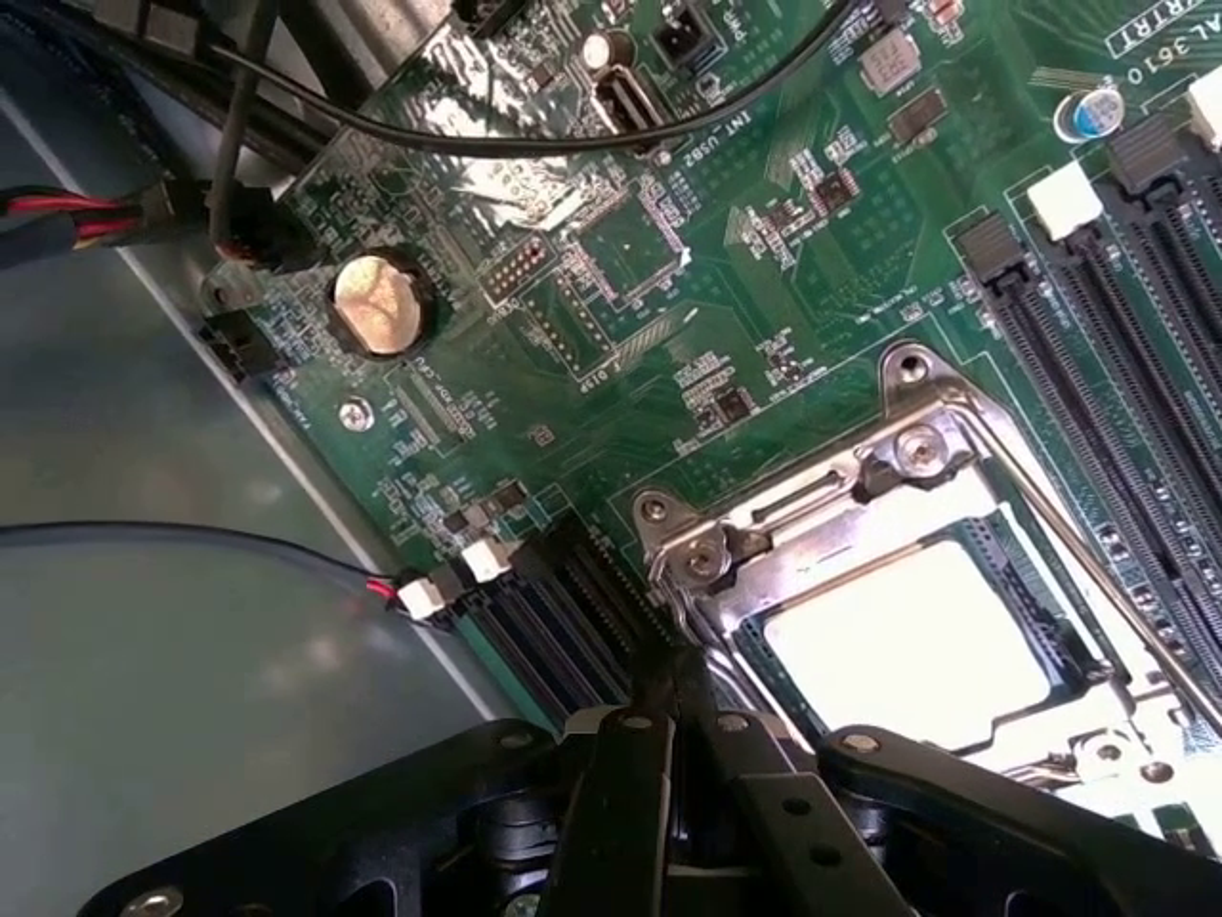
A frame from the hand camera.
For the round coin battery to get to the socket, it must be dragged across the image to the right.
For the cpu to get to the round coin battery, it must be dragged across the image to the left.
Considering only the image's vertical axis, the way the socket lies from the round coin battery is down.
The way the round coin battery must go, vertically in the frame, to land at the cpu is down.
